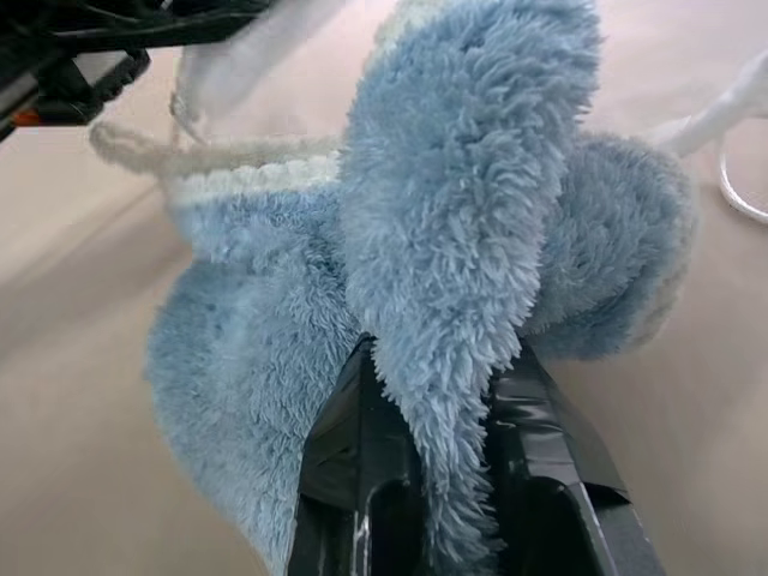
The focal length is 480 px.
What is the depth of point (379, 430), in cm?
6.0
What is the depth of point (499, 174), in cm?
5.8
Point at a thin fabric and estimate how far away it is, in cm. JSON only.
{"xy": [468, 227], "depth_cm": 5.9}
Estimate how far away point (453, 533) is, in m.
0.059
